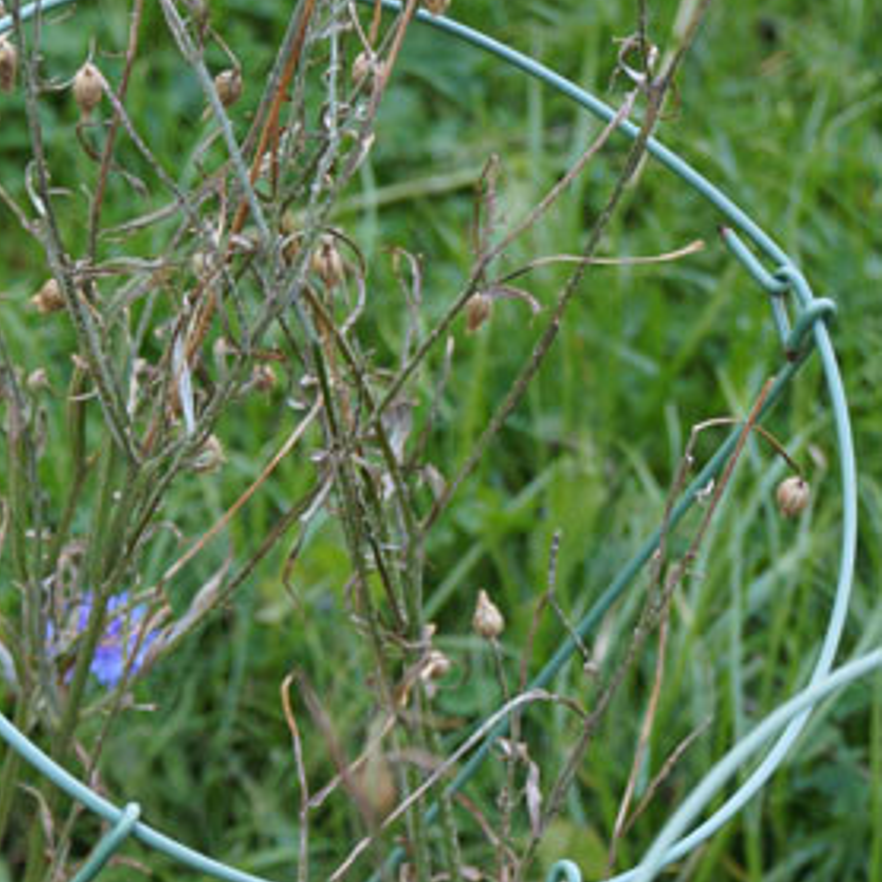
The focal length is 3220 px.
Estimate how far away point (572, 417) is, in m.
1.196
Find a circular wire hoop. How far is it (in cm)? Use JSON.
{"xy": [563, 880], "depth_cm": 87.4}
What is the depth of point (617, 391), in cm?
120.7
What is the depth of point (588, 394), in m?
1.199
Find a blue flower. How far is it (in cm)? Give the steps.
Pixel: (112, 642)
Edges: (52, 626), (150, 655)
Apparent size = sqrt((150 - 52)^2 + (655 - 626)^2) = 102 px
Physical size: about 2.9 cm
Distance from the camera = focal length * physical size / apparent size = 3220 * 2.9 / 102 = 91.5 cm
